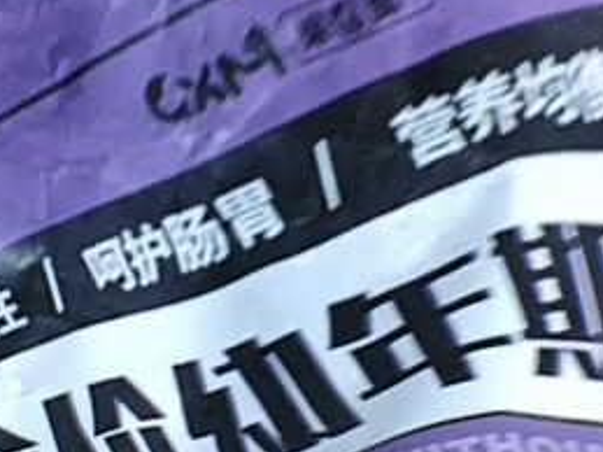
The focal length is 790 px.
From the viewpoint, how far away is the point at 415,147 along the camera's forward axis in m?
0.102

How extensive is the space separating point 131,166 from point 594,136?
6.3 cm

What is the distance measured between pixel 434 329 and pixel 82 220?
0.055 m

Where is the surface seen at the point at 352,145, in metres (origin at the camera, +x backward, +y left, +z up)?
(-0.103, -0.007, 0.011)

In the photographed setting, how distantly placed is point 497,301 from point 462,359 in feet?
0.039

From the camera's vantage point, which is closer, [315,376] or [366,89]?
[366,89]

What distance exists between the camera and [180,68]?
0.102 metres

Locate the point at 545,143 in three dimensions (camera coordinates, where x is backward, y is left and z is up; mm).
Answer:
(-96, -31, 10)

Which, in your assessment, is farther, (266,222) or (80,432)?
(80,432)

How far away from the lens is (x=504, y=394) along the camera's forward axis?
117mm

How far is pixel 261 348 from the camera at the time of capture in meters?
0.120

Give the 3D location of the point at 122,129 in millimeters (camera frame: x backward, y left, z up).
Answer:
(-108, 25, 13)

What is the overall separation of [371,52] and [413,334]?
0.043 meters

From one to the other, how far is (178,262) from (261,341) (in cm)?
1.8

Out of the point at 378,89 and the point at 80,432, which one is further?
the point at 80,432

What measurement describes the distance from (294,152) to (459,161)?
0.072 ft

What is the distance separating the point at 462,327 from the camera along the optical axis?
0.113m

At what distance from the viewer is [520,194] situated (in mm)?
101

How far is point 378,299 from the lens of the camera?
11.4 cm

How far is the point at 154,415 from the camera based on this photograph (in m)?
0.129

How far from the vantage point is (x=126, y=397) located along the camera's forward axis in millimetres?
129
